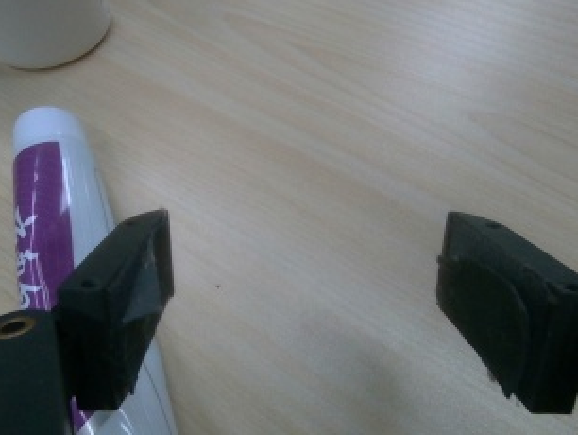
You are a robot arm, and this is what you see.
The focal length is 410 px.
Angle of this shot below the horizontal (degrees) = 59
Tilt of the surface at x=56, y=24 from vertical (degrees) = 6
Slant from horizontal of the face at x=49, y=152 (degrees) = 14
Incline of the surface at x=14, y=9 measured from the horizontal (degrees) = 85
